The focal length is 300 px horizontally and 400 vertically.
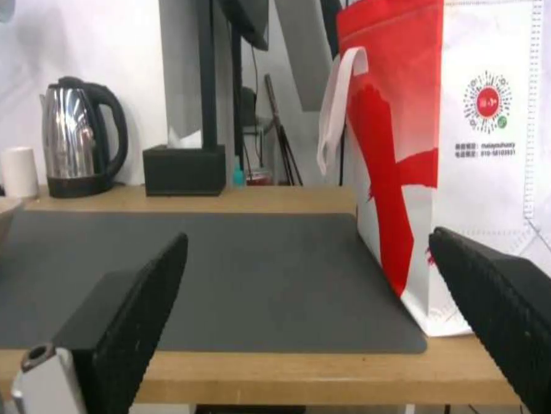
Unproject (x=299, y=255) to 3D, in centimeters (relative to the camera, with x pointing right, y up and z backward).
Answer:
(4.1, -6.2, -50.9)

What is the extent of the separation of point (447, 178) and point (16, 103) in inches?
45.96

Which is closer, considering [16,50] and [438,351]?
[438,351]

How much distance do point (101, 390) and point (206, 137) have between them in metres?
0.891

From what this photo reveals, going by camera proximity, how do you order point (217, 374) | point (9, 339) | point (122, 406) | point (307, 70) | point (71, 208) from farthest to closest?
point (307, 70) → point (71, 208) → point (9, 339) → point (217, 374) → point (122, 406)

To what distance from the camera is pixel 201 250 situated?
0.531 metres

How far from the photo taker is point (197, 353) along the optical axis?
0.313 m

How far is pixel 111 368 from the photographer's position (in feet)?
0.237

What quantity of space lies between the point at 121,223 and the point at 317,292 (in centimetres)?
46.2

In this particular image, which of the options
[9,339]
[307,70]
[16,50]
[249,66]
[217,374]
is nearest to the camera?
[217,374]

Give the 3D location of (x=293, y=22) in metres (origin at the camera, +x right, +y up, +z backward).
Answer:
(0.115, 0.850, -1.864)

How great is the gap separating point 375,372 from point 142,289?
26.0cm

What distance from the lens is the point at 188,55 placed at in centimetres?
103.2

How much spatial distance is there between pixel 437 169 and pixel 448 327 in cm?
13.0

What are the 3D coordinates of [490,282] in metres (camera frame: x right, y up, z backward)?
(0.062, -0.016, -0.085)

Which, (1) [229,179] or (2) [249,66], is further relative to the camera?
(2) [249,66]

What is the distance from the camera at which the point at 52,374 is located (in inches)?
2.50

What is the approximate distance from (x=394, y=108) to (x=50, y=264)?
0.540 meters

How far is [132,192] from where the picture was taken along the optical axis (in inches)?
34.22

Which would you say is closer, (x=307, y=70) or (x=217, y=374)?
(x=217, y=374)

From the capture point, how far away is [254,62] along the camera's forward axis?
3.171m

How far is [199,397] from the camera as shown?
0.285m

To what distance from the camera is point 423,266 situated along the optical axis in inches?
12.68
